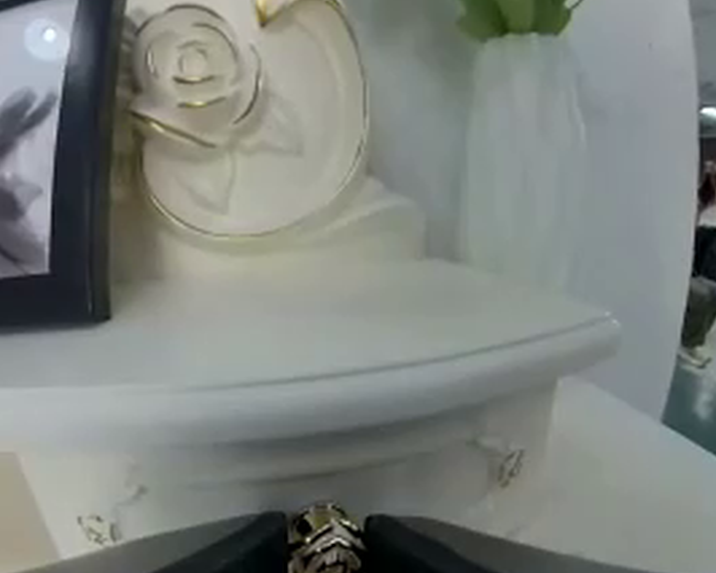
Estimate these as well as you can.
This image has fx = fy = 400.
The depth of the raised shelf near (x=127, y=388) is 3 inches.
The front-to-back separation from the spot at (x=254, y=480) back to the spot at (x=335, y=238) is 4 inches.
Of the spot at (x=49, y=14) and the spot at (x=445, y=348), the one nearer the lens is the spot at (x=445, y=348).
The distance from the camera to the spot at (x=429, y=49) comes out to 9 inches.
When the spot at (x=593, y=14) and the spot at (x=553, y=342) are compared by distance to the camera, the closer is the spot at (x=553, y=342).
